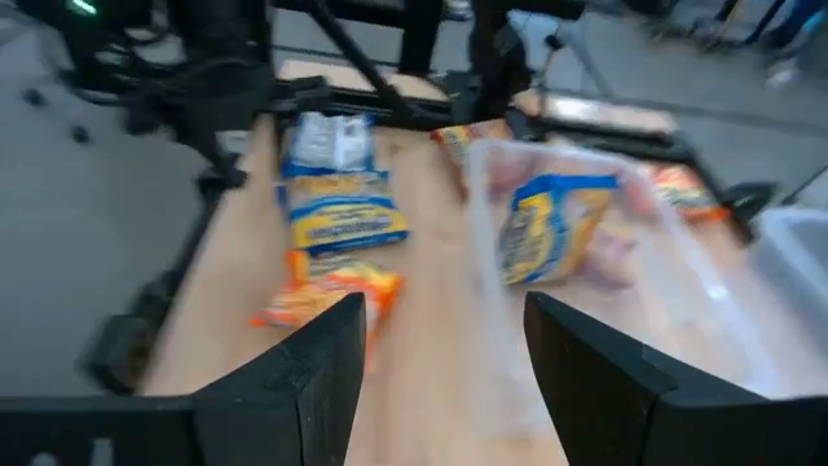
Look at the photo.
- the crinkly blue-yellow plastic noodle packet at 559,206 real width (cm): 9
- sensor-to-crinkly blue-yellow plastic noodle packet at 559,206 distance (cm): 42
